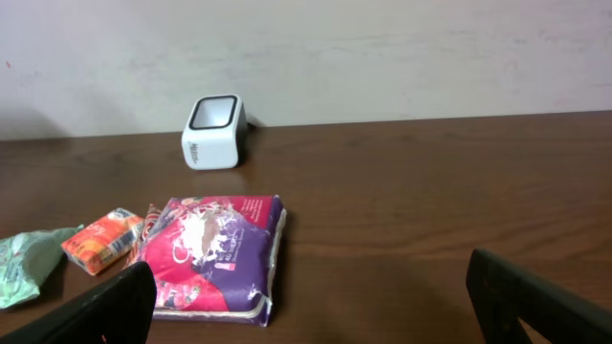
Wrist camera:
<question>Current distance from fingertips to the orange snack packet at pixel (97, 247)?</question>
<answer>Around 318 millimetres to the orange snack packet at pixel (97, 247).</answer>
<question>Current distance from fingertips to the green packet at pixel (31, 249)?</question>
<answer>Around 357 millimetres to the green packet at pixel (31, 249).</answer>
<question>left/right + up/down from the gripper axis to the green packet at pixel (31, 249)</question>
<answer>The sideways and vertical offset from the gripper's axis to the green packet at pixel (31, 249) is 280 millimetres left and 133 millimetres down.</answer>
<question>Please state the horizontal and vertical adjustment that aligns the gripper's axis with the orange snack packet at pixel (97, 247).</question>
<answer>To center the orange snack packet at pixel (97, 247) on the tool axis, the gripper moves 218 millimetres left and 136 millimetres down.</answer>
